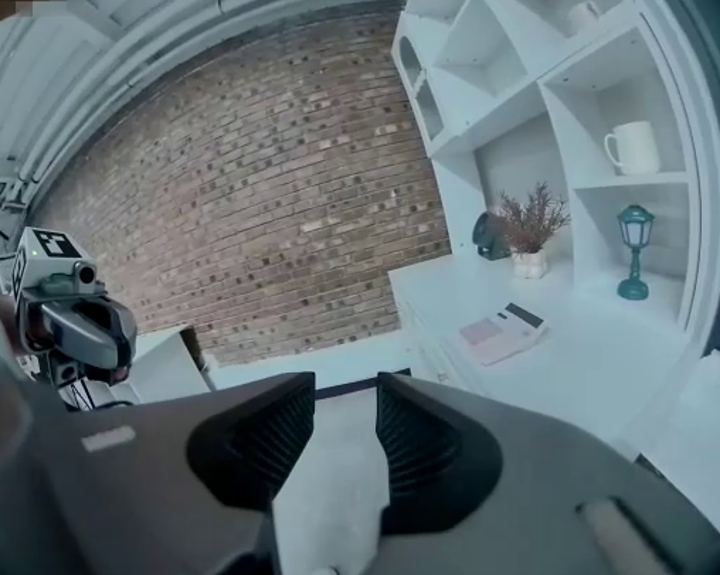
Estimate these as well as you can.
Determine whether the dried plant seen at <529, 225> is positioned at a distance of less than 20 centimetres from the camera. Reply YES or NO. NO.
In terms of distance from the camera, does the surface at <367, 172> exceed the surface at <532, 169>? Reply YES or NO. YES.
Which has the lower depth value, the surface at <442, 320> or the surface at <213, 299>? The surface at <442, 320>.
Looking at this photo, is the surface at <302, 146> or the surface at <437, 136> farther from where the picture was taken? The surface at <302, 146>.
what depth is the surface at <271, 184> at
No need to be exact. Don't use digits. One hundred five centimetres.
